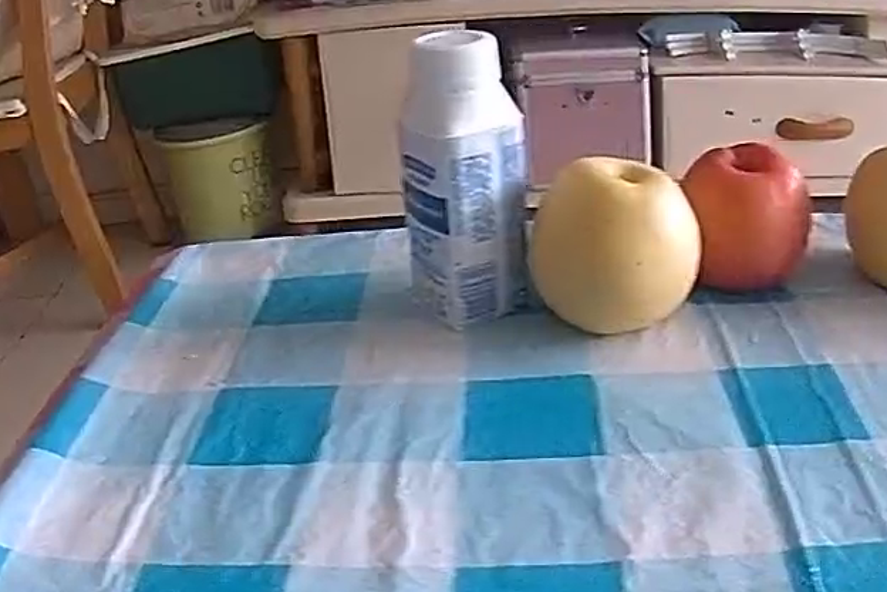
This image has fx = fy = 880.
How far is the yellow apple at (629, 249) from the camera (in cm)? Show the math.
Real size ≈ 7.6 cm
Edge pixels: (532, 232), (699, 262)
Size in pixels = sqrt((699 - 532)^2 + (262 - 232)^2) = 170 px
Depth = focal length * real size / size in pixels = 880 * 7.6 / 170 = 39.3 cm
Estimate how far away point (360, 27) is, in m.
1.329
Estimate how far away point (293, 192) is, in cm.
155.0
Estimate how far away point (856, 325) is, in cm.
37.5
